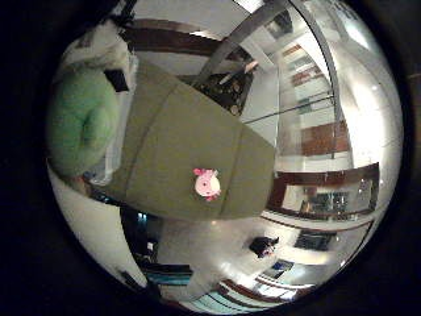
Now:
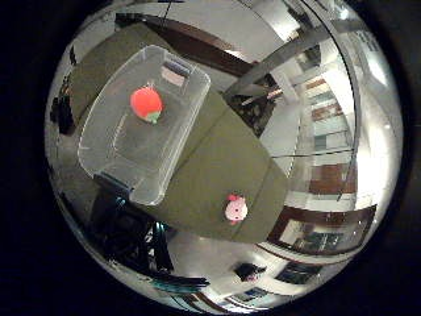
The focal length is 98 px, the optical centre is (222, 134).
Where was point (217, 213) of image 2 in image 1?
[187, 191]
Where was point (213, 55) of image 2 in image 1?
[179, 41]
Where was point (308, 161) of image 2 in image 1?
[294, 125]
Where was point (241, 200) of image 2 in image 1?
[208, 173]
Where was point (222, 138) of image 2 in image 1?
[176, 113]
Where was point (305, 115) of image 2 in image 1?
[284, 81]
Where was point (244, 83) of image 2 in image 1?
[216, 61]
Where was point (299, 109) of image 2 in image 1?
[277, 77]
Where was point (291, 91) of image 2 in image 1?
[266, 60]
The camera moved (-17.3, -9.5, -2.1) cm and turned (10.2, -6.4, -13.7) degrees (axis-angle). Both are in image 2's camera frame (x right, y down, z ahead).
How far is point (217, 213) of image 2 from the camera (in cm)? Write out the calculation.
Match in image 1: (187, 191)
Lens distortion: too large to triangulate
Estimated depth ≈ 45.1 cm
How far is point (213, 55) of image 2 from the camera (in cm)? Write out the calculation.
Match in image 1: (179, 41)
Lens distortion: too large to triangulate
Estimated depth ≈ 393.3 cm
